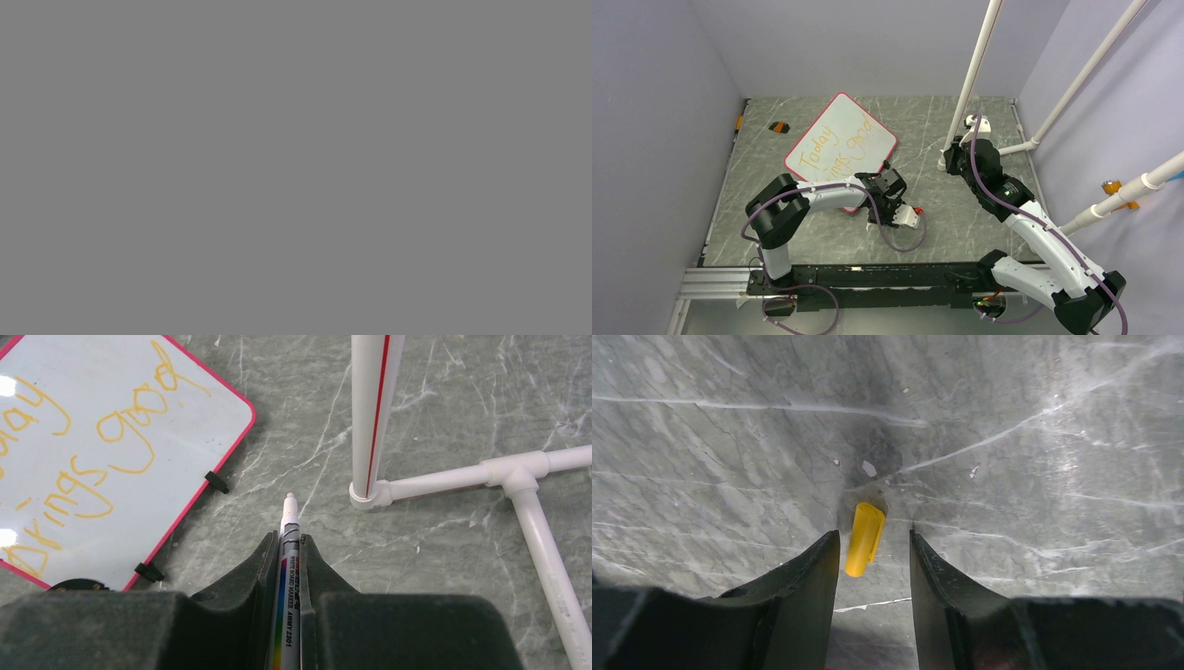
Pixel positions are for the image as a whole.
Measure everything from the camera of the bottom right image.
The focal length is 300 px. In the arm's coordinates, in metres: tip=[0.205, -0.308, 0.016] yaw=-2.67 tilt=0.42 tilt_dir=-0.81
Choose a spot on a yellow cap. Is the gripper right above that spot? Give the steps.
Yellow cap: at (864, 540)
Where the gripper would land: (874, 539)
Offset right in the picture ≈ -0.004 m
Offset up in the picture ≈ 0.000 m
Picture right, in the arm's axes = (cos(yaw), sin(yaw)) = (cos(-2.67), sin(-2.67)) = (-0.891, -0.454)
Picture up, in the arm's axes = (-sin(yaw), cos(yaw)) = (0.454, -0.891)
Move = offset right × picture right + offset up × picture up = -0.004 × (-0.891, -0.454) + 0.000 × (0.454, -0.891) = (0.004, 0.002) m
New position = tip + move = (0.205, -0.308) + (0.004, 0.002) = (0.209, -0.306) m
Length of the move = √(0.004² + 0.002²) = 0.004 m
Lined up (within 0.02 m)? 0.004 < 0.02, so yes
